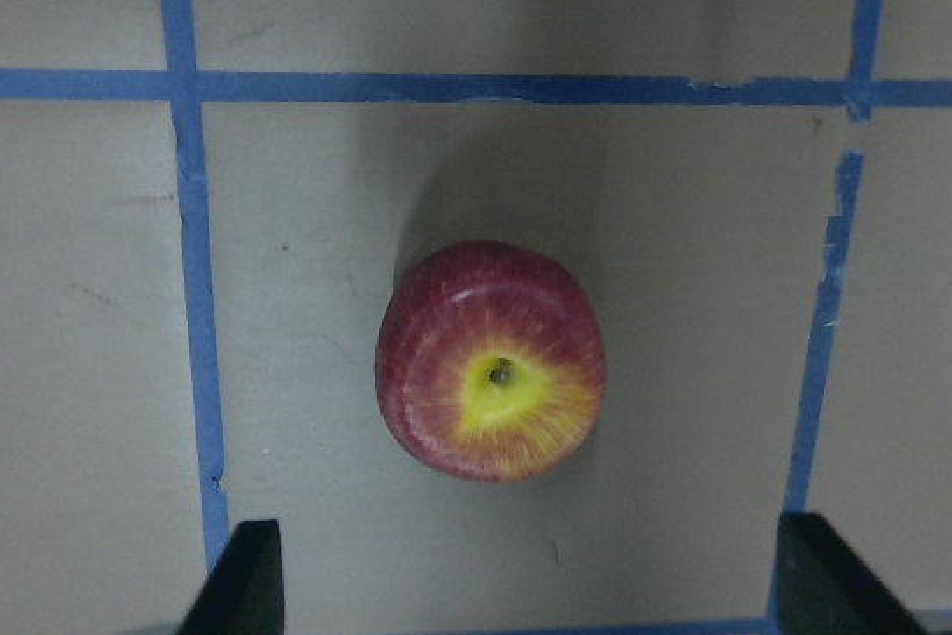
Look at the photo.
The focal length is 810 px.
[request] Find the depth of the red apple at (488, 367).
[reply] From where the picture was taken, the red apple at (488, 367) is about 24.9 centimeters away.
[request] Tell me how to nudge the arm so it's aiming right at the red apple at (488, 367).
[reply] The lateral and vertical move bringing the gripper in line with the red apple at (488, 367) is 0.4 centimeters left and 1.0 centimeters up.
